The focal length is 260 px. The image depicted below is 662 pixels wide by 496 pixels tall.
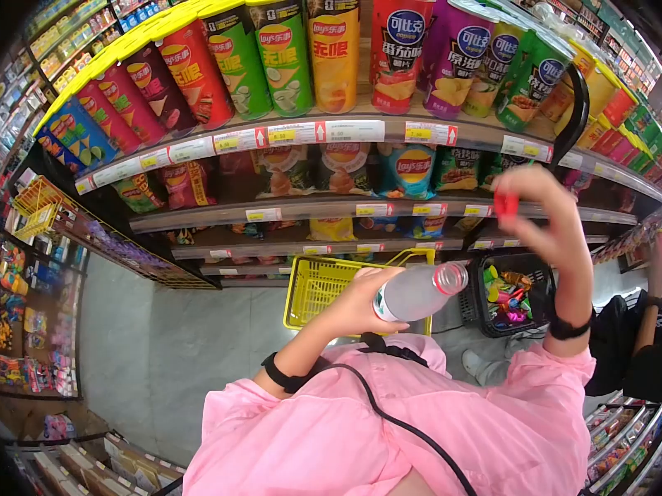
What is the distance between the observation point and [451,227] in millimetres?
838

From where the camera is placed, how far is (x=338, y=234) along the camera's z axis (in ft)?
2.756

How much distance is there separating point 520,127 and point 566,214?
0.322m

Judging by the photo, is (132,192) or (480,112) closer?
(480,112)

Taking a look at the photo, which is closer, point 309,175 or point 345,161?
point 345,161

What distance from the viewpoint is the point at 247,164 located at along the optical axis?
2.002ft

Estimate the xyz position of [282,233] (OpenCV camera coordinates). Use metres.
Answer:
(-0.172, -0.050, 0.894)

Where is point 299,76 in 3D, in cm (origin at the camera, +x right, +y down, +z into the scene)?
(-4.6, -24.1, 29.8)

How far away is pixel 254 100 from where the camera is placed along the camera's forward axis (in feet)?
1.126

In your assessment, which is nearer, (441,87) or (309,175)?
(441,87)

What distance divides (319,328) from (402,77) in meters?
0.374

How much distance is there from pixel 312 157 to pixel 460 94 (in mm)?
381

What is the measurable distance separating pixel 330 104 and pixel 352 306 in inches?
11.79

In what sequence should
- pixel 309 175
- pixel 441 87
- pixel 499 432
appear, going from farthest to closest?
pixel 309 175
pixel 441 87
pixel 499 432

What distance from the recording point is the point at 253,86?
317 mm

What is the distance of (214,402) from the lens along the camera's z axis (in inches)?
11.54

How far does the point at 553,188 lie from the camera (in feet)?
0.476

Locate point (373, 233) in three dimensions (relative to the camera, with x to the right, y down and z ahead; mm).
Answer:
(145, -52, 868)

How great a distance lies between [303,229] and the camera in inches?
34.63

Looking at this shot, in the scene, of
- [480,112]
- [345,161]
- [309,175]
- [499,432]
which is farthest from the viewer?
[309,175]

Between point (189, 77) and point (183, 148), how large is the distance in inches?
5.97

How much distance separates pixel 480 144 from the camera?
0.508 metres

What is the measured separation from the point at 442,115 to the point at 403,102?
75 millimetres
